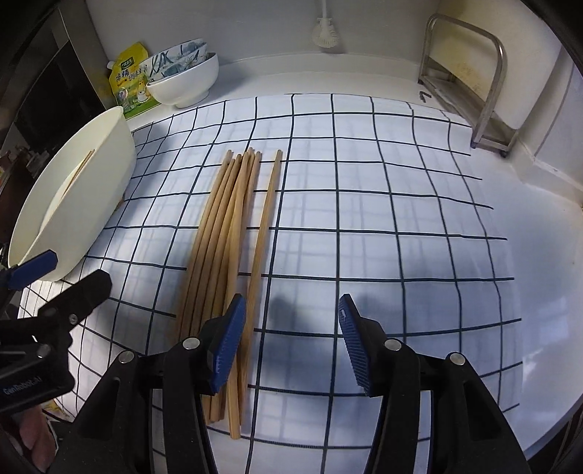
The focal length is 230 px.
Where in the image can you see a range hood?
I'd need a view that shows the range hood, and this one doesn't.

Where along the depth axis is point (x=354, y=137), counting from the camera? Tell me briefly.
0.223 meters from the camera.

